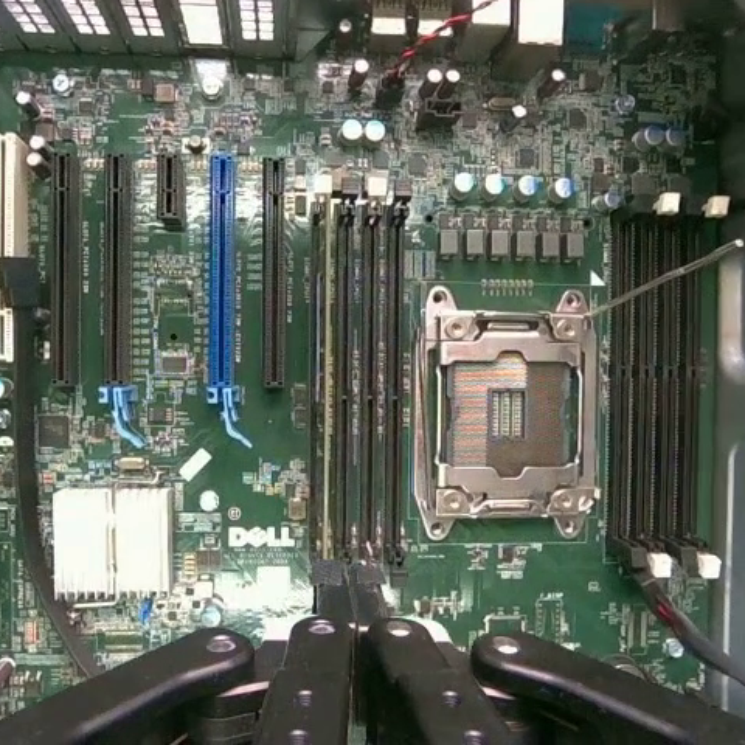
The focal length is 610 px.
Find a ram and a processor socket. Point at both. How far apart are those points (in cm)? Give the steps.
Ram: pixel (322, 374), depth: about 23.8 cm
Processor socket: pixel (506, 402), depth: about 24.9 cm
Gap across the image: about 7.6 cm
Depth gap = 24.9 - 23.8 = 1.1 cm
Straight-line distance = sqrt(gap across the image^2 + depth gap^2) = sqrt(7.6^2 + 1.1^2) = 7.7 cm
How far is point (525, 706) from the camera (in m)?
0.10
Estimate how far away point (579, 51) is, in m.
0.25
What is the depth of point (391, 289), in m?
0.24
